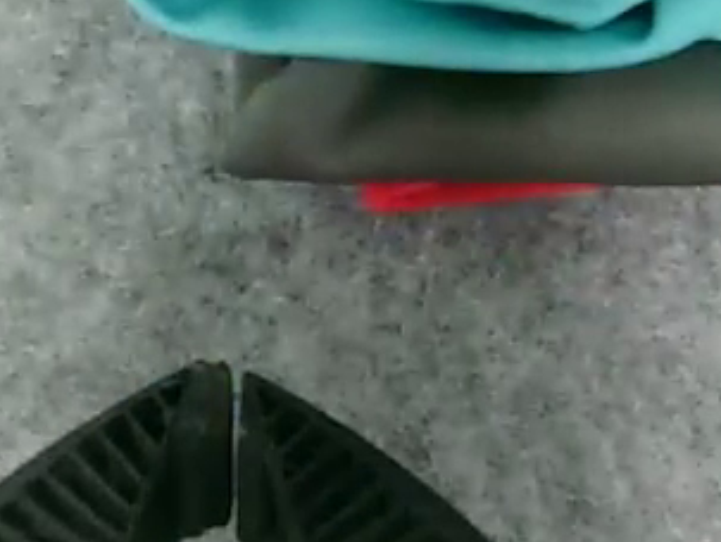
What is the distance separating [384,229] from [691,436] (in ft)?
0.158

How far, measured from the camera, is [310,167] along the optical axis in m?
0.115

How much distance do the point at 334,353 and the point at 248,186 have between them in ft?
0.080

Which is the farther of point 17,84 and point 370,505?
point 17,84

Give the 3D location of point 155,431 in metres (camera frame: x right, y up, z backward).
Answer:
(-0.023, -0.018, -0.118)

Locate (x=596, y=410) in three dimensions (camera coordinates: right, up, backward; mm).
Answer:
(30, -18, -142)

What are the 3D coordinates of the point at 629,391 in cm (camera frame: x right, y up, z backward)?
(3.5, -1.6, -14.3)

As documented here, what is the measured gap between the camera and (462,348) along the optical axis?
141 mm

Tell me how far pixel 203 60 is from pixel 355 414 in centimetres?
5.0

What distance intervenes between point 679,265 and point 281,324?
0.053 meters

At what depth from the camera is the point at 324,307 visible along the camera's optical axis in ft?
0.456

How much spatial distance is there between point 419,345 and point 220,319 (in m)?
0.026

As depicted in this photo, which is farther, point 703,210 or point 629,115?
point 703,210

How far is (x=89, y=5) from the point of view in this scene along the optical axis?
137mm

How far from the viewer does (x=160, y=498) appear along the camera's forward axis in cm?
10.9

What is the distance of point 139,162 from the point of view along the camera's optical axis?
0.137 m

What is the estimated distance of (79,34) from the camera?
137 millimetres

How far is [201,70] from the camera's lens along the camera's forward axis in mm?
139

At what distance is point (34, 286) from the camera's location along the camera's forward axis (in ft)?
0.443

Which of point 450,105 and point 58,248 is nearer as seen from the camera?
point 450,105

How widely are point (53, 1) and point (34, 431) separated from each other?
2.19 inches
